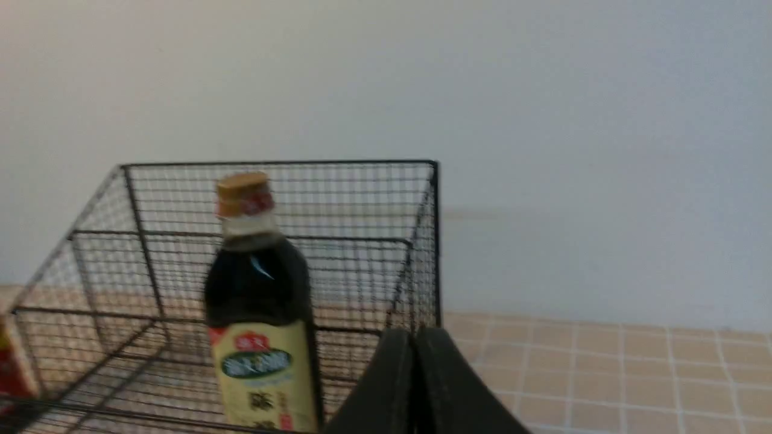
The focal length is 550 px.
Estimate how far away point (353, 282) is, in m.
0.733
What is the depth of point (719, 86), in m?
0.516
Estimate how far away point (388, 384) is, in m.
0.089
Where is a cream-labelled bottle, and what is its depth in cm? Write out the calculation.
Pixel: (259, 313)
Edges: (204, 311), (310, 299)
Span in the image = √((310 - 204)² + (311 - 299)²) = 107 px
Actual span ≈ 7.1 cm
Depth = focal length × actual span / span in the image = 550 × 7.1 / 107 = 36.5 cm
